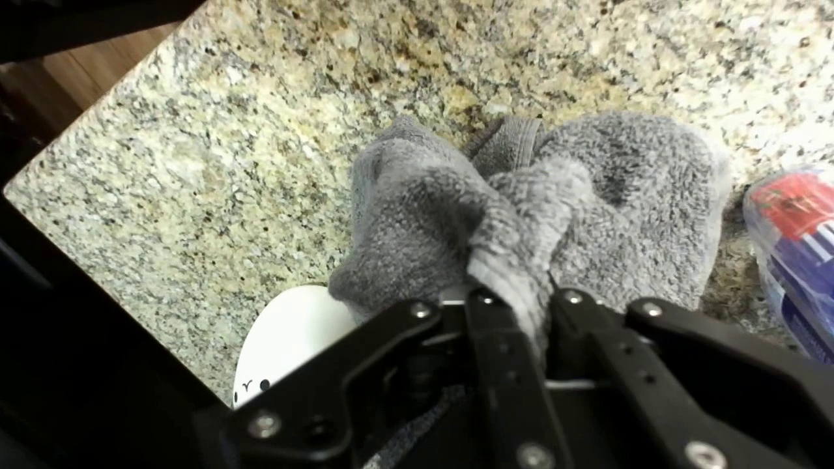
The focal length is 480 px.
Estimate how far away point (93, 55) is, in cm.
143.3
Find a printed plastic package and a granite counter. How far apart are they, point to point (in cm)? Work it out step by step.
Printed plastic package: pixel (792, 260), depth: about 31.0 cm
Granite counter: pixel (260, 163), depth: about 43.1 cm
Difference in the image plane: about 39.3 cm
Depth difference = 43.1 - 31.0 = 12.1 cm
Total distance = sqrt(difference in the image plane^2 + depth difference^2) = sqrt(39.3^2 + 12.1^2) = 41.1 cm
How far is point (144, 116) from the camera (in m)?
0.427
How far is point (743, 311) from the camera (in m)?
0.422
